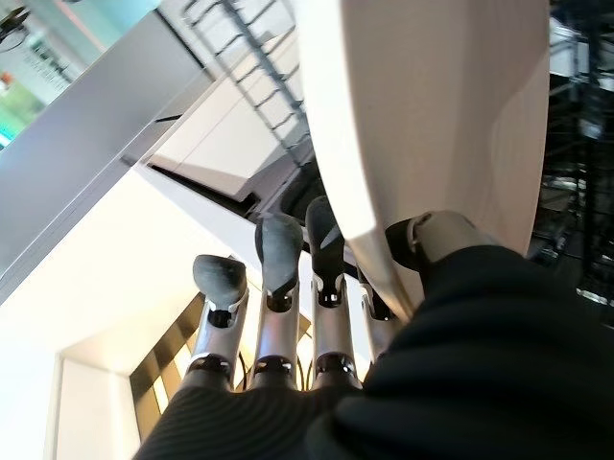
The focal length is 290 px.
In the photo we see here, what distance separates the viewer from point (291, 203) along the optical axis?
1.544 ft

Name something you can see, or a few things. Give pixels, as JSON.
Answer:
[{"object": "plate", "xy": [432, 106]}]

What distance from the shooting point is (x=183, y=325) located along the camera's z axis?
135.8 centimetres

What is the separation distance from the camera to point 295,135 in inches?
18.22
